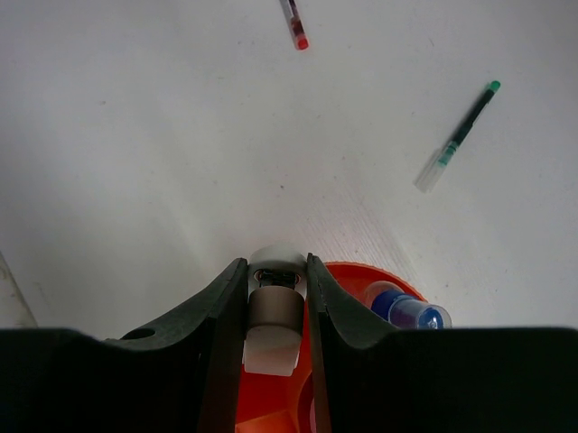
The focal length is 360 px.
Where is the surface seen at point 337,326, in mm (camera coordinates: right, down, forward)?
(10, 23, 77)

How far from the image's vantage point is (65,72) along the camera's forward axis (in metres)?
0.29

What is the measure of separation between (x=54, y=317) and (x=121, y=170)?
12.2cm

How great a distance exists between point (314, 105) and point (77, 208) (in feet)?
0.71

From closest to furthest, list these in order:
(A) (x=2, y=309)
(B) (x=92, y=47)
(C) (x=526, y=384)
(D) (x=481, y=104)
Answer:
(C) (x=526, y=384) → (A) (x=2, y=309) → (B) (x=92, y=47) → (D) (x=481, y=104)

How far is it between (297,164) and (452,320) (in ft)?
0.65

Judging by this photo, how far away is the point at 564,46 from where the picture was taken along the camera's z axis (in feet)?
1.25

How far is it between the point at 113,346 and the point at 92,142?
0.29 metres

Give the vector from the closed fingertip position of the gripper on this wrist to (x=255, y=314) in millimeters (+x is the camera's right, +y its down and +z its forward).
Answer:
(-8, 15, -22)

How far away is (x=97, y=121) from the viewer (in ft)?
0.95

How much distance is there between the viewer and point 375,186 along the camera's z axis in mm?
323

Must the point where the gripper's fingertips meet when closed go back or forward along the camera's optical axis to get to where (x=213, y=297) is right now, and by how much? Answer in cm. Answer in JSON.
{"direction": "back", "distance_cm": 5.0}

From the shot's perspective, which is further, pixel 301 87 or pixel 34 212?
pixel 301 87

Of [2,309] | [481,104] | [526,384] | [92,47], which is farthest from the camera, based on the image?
[481,104]

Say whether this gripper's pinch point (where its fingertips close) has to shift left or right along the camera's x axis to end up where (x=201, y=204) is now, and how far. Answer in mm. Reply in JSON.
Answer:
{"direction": "left", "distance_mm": 68}

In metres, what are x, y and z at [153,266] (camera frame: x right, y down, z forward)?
(-0.109, 0.038, 0.283)

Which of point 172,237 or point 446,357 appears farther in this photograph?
point 172,237

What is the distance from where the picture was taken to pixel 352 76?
0.34m

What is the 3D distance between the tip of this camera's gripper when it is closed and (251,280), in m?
0.01

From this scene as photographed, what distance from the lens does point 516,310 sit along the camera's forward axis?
1.084 feet

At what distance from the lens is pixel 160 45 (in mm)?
308

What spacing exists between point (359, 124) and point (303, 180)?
0.08 meters

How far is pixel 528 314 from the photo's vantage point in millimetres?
332

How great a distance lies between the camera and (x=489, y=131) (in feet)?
1.15

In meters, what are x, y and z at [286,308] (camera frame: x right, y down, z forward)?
(-0.001, 0.032, 0.127)

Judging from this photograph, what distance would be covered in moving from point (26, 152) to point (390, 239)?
309 millimetres
